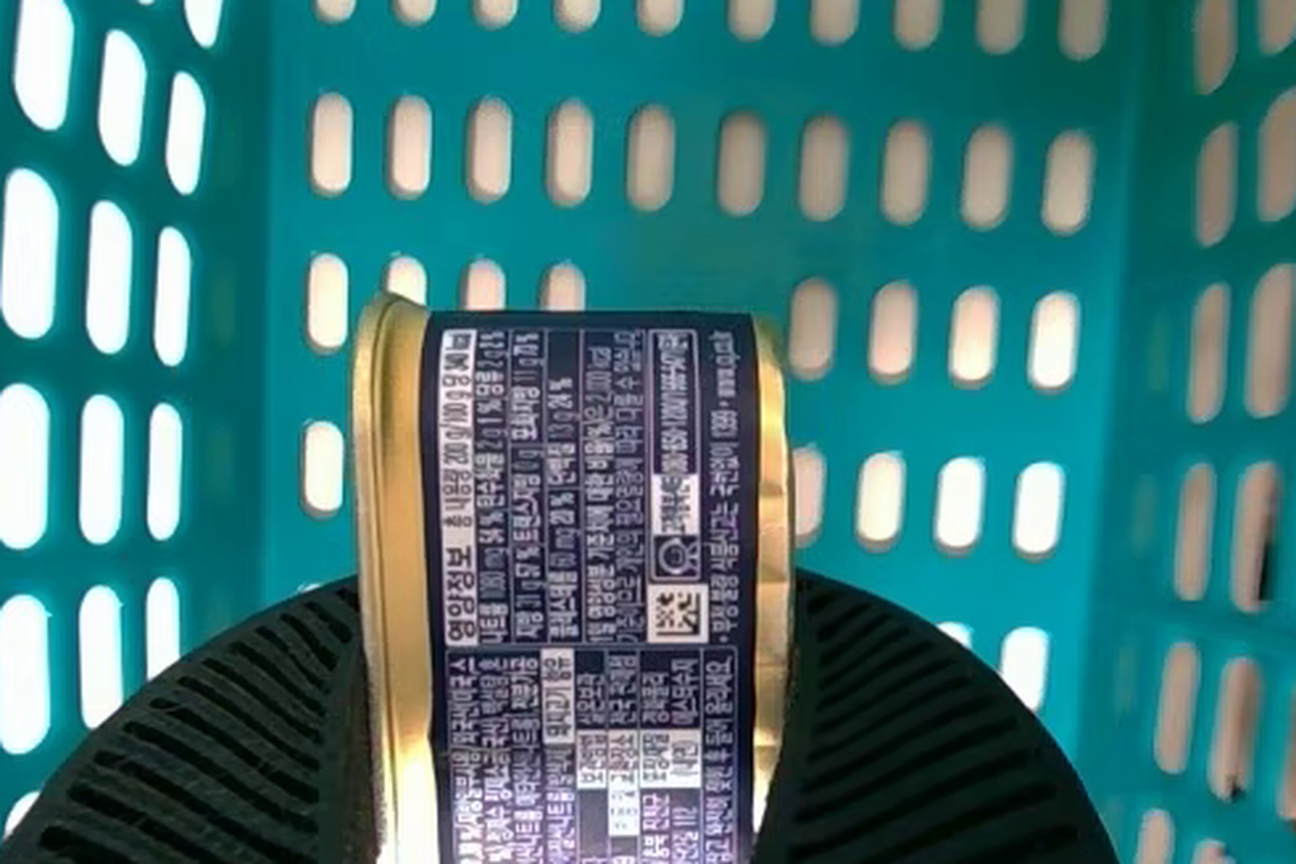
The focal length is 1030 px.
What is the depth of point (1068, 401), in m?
0.230
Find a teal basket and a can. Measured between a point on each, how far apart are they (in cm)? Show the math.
Teal basket: at (1052, 217), depth ≈ 22.6 cm
Can: at (578, 475), depth ≈ 11.4 cm
Gap in the image plane ≈ 11.8 cm
Depth gap = 22.6 - 11.4 = 11.2 cm
Distance = √(gap in the image plane² + depth gap²) = √(11.8² + 11.2²) = 16.3 cm
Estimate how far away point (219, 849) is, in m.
0.085
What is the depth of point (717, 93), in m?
0.226
